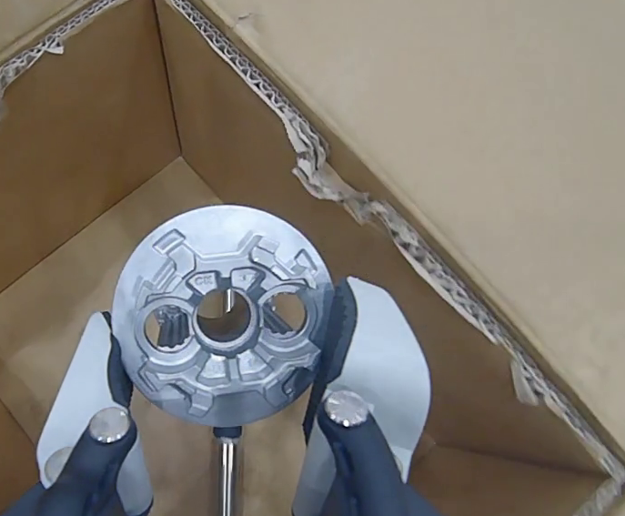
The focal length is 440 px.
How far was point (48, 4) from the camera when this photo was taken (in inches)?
6.93

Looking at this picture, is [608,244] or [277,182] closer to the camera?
[608,244]

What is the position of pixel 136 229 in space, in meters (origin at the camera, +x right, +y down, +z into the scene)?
(-0.135, -0.016, 0.316)

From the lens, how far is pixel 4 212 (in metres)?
0.231

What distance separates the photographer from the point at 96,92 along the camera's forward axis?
22.1cm

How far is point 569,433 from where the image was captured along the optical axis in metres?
0.175

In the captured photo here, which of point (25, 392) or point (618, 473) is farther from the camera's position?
point (25, 392)

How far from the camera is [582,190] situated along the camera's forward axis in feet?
0.600

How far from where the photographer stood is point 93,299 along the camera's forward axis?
29.6 cm

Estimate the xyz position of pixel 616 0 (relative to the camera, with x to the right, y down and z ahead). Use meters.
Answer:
(0.120, -0.101, 0.195)

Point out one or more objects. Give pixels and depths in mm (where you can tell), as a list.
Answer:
- thin metal rod [226, 506]: 259 mm
- round grey metal disc [219, 319]

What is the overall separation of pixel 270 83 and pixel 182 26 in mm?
53

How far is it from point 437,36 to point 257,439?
254 millimetres

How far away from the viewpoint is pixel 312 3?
194mm

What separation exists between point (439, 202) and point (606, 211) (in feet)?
0.202

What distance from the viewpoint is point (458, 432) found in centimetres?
26.5

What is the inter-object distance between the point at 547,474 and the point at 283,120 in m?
0.193

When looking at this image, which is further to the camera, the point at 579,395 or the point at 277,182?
the point at 277,182
